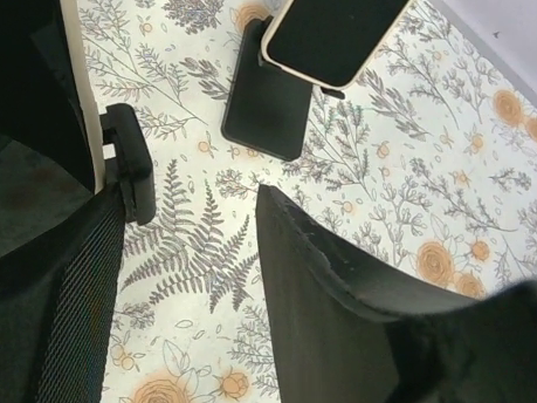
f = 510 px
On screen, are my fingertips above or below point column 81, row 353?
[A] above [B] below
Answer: A
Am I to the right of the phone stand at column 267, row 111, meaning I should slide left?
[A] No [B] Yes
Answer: A
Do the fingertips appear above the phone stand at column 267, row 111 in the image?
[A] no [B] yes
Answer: A
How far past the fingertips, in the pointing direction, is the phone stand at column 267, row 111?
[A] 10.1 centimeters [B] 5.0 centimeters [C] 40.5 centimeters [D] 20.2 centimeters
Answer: D
